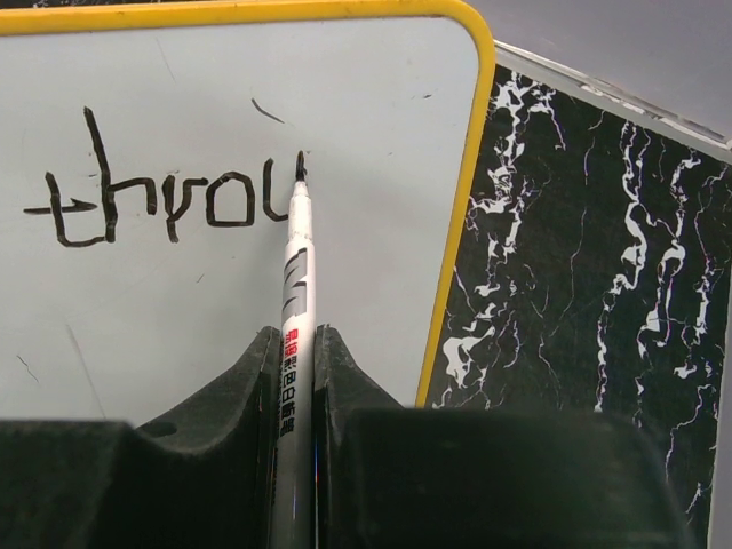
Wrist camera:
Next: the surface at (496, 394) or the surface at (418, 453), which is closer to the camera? the surface at (418, 453)
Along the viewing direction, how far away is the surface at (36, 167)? 15.3 centimeters
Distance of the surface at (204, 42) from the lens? 14.4 centimeters
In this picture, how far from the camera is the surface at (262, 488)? 9.2 centimeters
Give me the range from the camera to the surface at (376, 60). 16.0 centimeters
